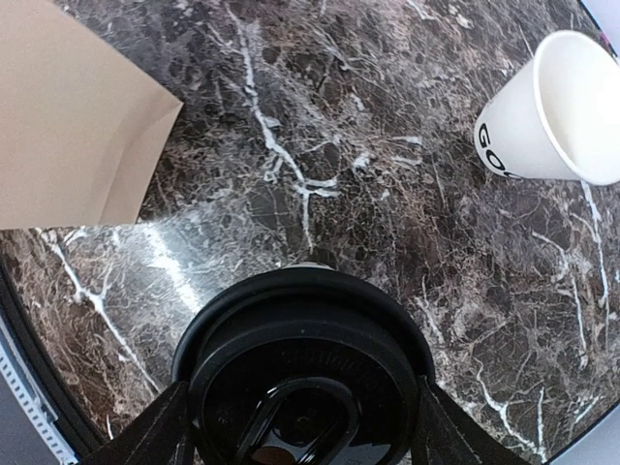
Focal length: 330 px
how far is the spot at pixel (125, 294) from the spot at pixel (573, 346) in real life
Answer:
42.6 cm
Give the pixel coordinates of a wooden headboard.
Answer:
not in the image
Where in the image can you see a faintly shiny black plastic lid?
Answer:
(305, 384)
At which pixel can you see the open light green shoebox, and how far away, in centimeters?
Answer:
not found
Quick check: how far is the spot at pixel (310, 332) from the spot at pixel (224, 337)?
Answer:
2.4 cm
